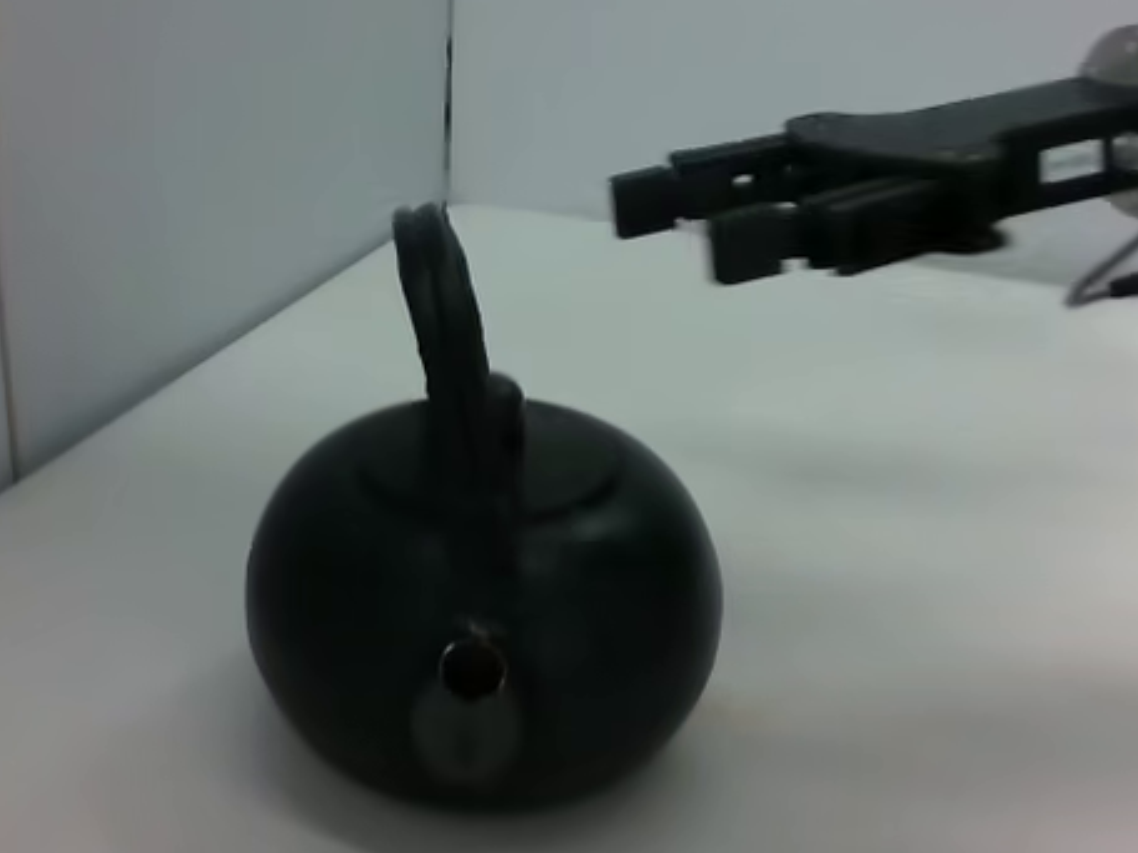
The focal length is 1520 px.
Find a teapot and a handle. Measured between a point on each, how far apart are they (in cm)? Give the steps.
Teapot: at (482, 617), depth ≈ 36.8 cm
Handle: at (452, 330), depth ≈ 35.4 cm
Gap across the image ≈ 7.0 cm
Depth gap = 36.8 - 35.4 = 1.4 cm
Distance = √(gap across the image² + depth gap²) = √(7.0² + 1.4²) = 7.1 cm
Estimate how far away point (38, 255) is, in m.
0.579
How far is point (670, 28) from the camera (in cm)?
83.1
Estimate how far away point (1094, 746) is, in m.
0.439
